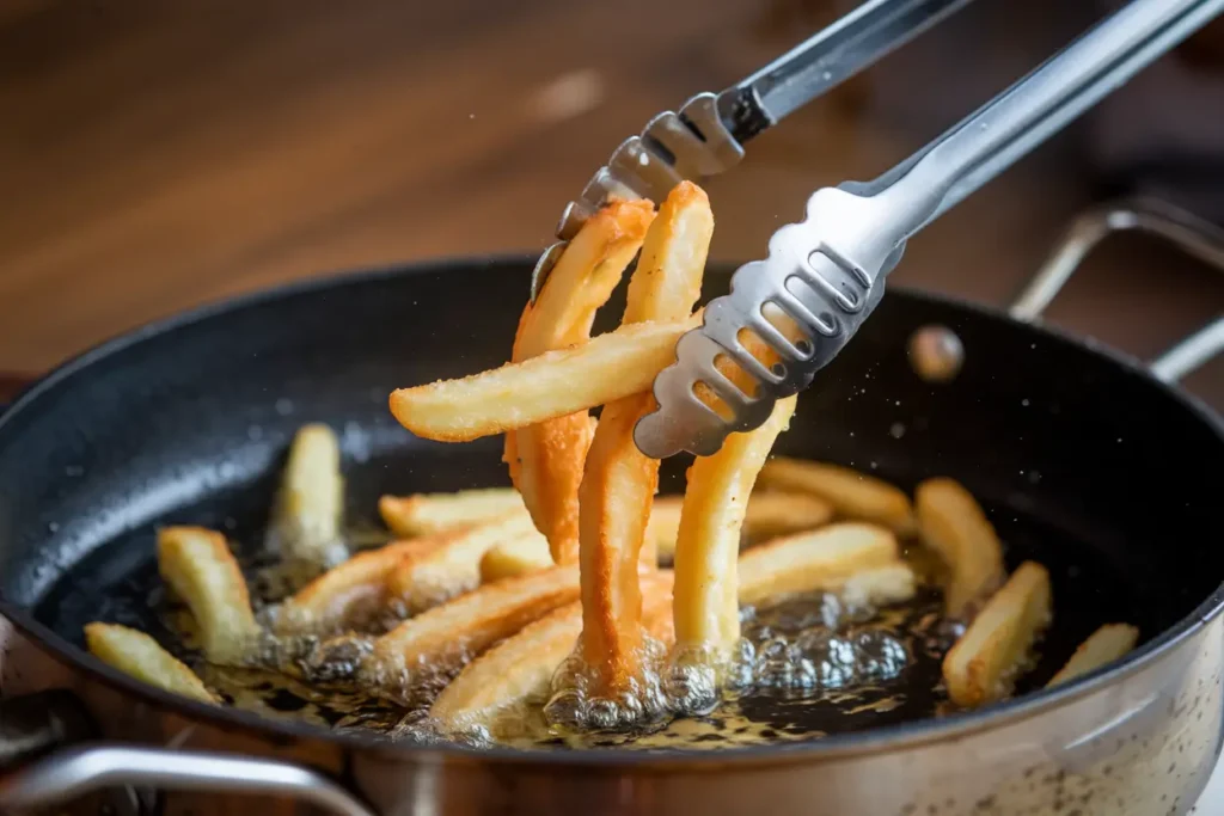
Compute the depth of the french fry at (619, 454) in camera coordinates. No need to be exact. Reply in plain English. The camera is 17in from the french fry at (619, 454).
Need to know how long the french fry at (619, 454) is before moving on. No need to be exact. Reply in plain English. I'd put the french fry at (619, 454) at 4in.
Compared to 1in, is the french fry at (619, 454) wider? Nope.
